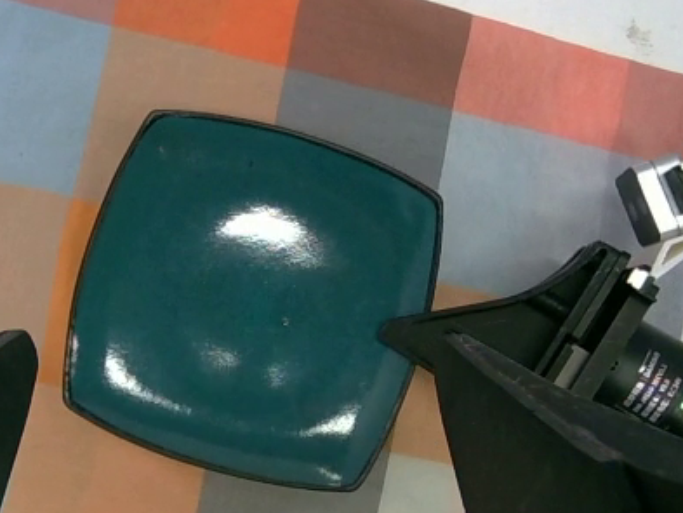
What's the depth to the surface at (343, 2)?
16.1 inches
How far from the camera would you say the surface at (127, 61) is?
15.0 inches
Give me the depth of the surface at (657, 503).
2.8 inches
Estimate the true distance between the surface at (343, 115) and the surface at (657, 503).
13.8 inches
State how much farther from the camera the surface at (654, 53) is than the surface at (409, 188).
2.6 inches
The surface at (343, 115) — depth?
15.9 inches
